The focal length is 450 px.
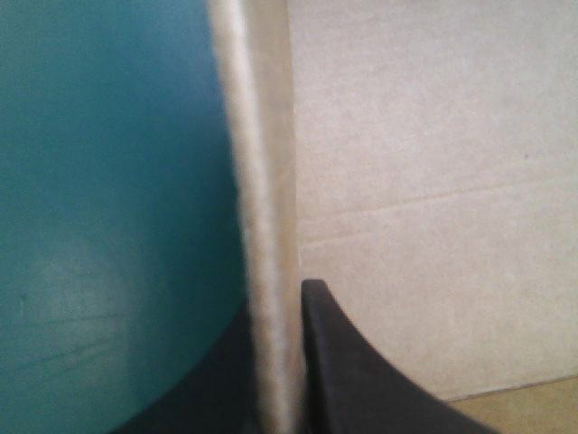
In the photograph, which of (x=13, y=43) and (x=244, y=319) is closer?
(x=244, y=319)

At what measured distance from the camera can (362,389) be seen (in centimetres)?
6.9

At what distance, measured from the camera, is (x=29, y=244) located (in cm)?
16.3

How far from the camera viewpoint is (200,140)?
0.163m

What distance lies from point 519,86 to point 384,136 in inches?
2.01

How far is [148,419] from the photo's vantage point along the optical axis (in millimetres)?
62

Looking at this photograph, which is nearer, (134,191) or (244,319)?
(244,319)

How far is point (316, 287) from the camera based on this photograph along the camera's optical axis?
0.110 metres

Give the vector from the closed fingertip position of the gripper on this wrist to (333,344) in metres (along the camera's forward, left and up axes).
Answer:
(-0.036, -0.007, 0.004)

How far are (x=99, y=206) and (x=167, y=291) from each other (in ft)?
0.131

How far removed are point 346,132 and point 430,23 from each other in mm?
47

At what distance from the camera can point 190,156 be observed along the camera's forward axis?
0.163 metres

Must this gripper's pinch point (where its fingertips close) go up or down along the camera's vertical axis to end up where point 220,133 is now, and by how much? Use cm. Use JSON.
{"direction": "up", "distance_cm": 5.4}

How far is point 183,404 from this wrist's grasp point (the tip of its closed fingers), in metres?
0.056

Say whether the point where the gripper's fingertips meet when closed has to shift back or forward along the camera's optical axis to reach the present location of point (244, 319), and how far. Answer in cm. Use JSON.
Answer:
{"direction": "back", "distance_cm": 2.6}

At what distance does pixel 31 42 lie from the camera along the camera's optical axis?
6.06 inches

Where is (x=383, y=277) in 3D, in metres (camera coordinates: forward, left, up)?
(0.173, -0.038, -0.032)

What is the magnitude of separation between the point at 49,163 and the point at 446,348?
0.540 ft

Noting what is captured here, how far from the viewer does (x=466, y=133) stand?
0.164m

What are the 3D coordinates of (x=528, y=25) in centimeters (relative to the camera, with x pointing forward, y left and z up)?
(16.0, -8.6, 6.0)

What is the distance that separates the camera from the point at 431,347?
6.98 inches

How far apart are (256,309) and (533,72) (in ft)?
0.440

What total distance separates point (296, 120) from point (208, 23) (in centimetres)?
4.5

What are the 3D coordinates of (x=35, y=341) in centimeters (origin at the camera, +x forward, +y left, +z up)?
(16.8, 9.3, -5.4)

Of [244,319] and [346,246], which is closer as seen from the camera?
[244,319]
